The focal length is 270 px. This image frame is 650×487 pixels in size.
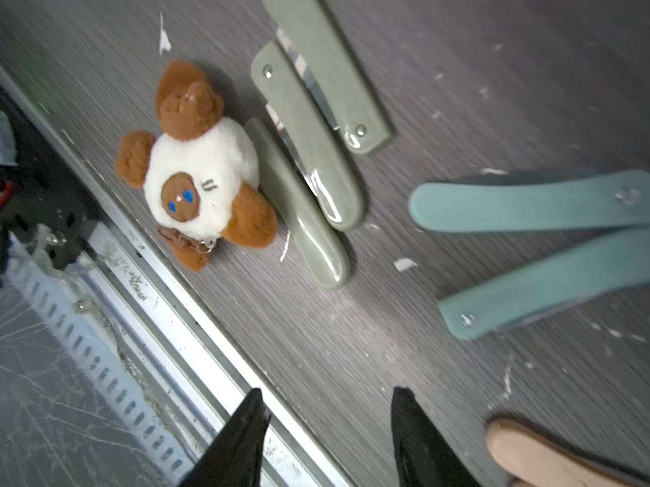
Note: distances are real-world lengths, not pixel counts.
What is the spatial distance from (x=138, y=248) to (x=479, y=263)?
0.743ft

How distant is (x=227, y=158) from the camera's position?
0.443 ft

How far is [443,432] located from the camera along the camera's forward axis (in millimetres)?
155

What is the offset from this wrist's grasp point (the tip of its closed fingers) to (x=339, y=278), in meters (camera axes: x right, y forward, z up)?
(0.004, 0.061, 0.032)

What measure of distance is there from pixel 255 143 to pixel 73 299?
0.684ft

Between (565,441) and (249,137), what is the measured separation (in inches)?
8.73

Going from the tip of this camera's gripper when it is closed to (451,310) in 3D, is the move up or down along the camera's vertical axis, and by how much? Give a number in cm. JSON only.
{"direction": "up", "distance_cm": 1.9}

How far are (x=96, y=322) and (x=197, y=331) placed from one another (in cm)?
9.8

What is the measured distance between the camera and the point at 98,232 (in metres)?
0.215

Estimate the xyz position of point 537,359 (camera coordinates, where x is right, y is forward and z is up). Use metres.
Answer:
(0.109, 0.135, -0.056)

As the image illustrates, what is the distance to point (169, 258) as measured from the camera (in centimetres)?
19.8

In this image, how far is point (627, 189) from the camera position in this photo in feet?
0.355

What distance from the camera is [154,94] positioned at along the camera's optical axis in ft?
0.597

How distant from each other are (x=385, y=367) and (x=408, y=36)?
0.166 metres

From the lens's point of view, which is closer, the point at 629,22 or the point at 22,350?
the point at 629,22

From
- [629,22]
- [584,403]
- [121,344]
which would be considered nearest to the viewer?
[629,22]

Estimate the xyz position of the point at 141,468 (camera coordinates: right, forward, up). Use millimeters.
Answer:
(-155, 235, -178)

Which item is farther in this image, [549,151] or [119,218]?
[119,218]

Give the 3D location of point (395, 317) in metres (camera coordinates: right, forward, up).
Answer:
(0.041, 0.155, -0.040)

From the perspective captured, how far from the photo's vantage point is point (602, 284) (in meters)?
0.114

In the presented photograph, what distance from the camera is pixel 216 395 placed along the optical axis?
20.2 cm

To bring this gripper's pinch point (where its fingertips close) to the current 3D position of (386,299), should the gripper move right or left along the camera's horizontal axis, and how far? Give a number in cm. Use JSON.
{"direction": "right", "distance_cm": 3.1}

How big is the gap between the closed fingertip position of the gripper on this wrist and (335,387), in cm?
8.5

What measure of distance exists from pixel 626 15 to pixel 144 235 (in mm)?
282

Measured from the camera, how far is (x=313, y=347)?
6.84 inches

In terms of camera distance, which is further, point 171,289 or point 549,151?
point 171,289

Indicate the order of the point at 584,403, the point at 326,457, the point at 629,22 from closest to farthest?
the point at 629,22, the point at 584,403, the point at 326,457
